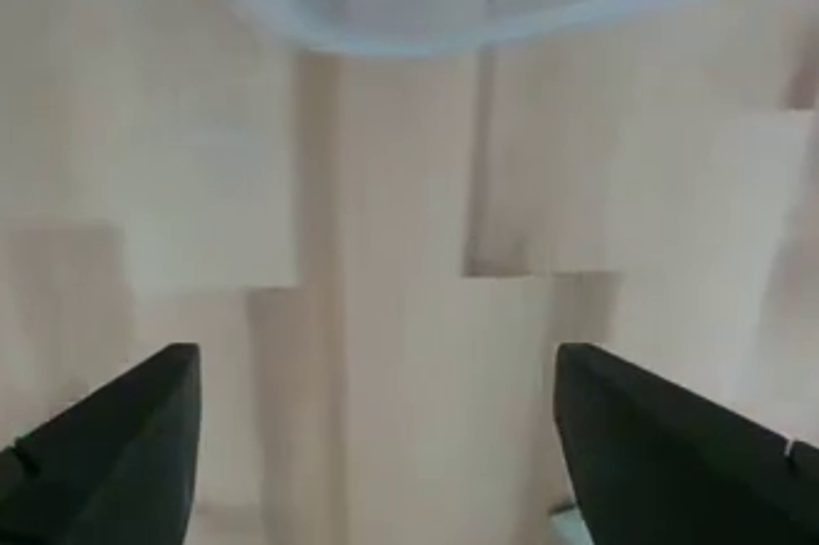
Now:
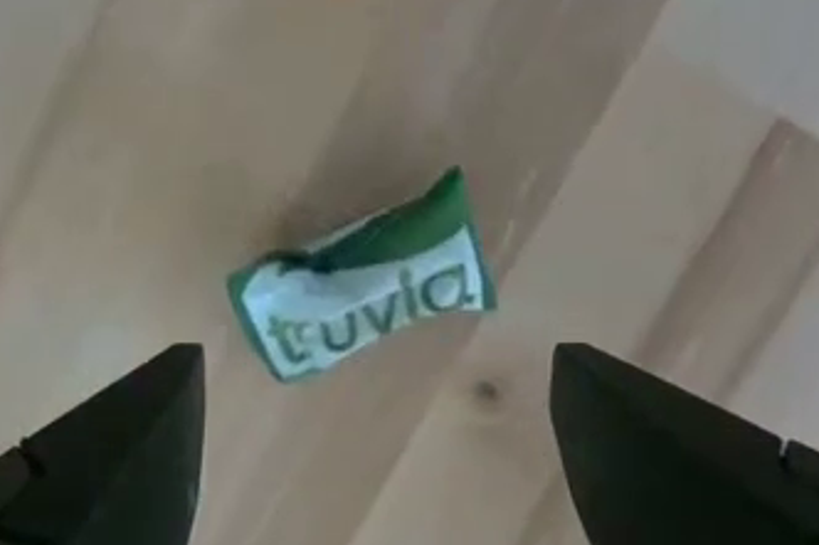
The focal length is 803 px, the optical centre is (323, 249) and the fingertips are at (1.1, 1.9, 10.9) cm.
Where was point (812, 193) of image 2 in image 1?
[304, 318]
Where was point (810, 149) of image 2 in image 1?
[281, 294]
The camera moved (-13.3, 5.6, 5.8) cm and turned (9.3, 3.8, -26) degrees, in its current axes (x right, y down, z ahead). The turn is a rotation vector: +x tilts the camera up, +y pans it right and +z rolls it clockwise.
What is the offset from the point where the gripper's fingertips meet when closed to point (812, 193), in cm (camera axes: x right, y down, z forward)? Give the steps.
In image 1: (304, 318)
Lens distortion: small
With the camera's turn undone = (304, 318) rotated by (-9.3, -3.8, 26) degrees = (192, 420)
Disparity in x = 192 - 812 = -620 px
Pixels from centre = 192 - 323 = -131 px
Depth = (focal length × move right - pixels from centre × move ahead) / disparity = (803 × (-13.3) - (-131) × 5.8) / (-620) = (-10679.9 - (-759.8)) / (-620) = -9920.1 / (-620) = 16.0 cm
Right of the camera = (x - centre x) × depth / focal length = (812 - 323) × 16.0 / 803 = 9.7 cm
Down from the camera = (y - centre y) × depth / focal length = (193 - 249) × 16.0 / 803 = -1.1 cm
From the fingertips = (right, down, depth) - fingertips = (9.7, -1.1, 16.0) - (1.1, 1.9, 10.9) = (8.6, -3.0, 5.1) cm
Is that point where the fingertips would close? no
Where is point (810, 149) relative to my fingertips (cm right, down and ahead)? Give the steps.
In image 1: (281, 294)
Lens distortion: small
With the camera's turn undone = (281, 294) rotated by (-9.3, -3.8, 26) degrees = (182, 387)
Disparity in x = 182 - 810 = -628 px
Pixels from centre = 182 - 323 = -141 px
Depth = (focal length × move right - pixels from centre × move ahead) / disparity = (803 × (-13.3) - (-141) × 5.8) / (-628) = (-10679.9 - (-817.8)) / (-628) = -9862.1 / (-628) = 15.7 cm
Right of the camera = (x - centre x) × depth / focal length = (810 - 323) × 15.7 / 803 = 9.5 cm
Down from the camera = (y - centre y) × depth / focal length = (149 - 249) × 15.7 / 803 = -2.0 cm
From the fingertips = (right, down, depth) - fingertips = (9.5, -2.0, 15.7) - (1.1, 1.9, 10.9) = (8.4, -3.9, 4.8) cm
Is that point where the fingertips would close? no
